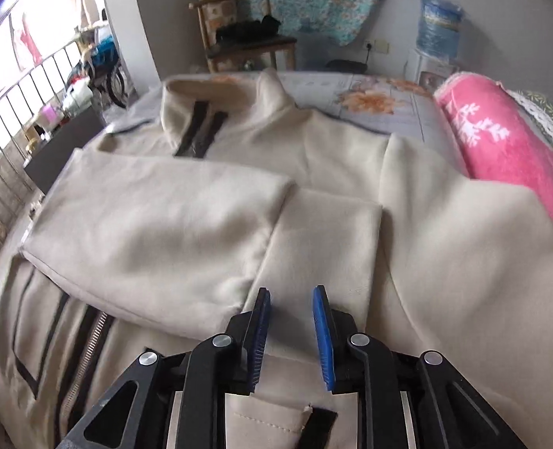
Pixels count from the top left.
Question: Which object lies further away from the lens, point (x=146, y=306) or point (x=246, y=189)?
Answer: Point (x=246, y=189)

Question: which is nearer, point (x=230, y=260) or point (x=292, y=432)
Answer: Point (x=292, y=432)

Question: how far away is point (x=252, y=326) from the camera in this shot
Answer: 86 mm

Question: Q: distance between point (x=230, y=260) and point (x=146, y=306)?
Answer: 62 mm

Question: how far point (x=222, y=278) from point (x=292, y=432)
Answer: 95 mm

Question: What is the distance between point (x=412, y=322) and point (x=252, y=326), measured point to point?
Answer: 90 mm

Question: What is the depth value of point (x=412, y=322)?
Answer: 111 mm

